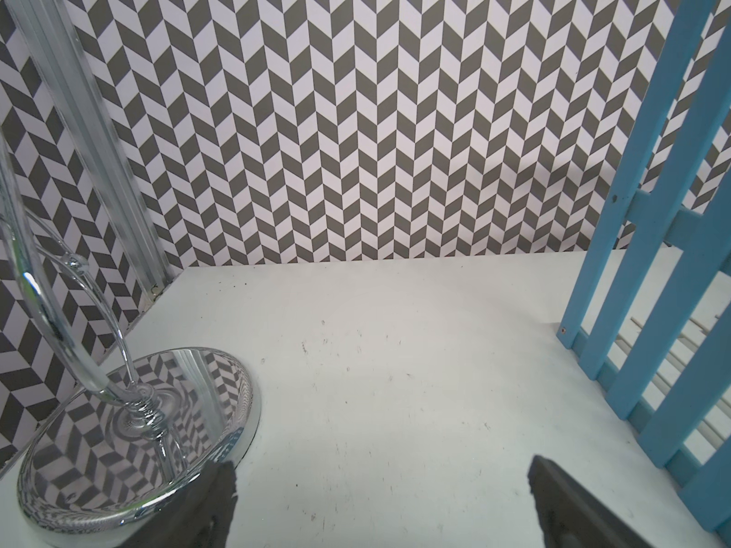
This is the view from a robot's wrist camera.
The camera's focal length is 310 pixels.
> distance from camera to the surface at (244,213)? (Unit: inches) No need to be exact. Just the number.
18
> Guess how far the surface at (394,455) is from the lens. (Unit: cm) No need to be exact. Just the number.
22
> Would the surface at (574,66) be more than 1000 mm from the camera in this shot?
nope
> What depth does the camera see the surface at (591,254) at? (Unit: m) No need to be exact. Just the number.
0.27
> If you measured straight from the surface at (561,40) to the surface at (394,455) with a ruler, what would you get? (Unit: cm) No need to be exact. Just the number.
47
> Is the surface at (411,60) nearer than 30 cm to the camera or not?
nope
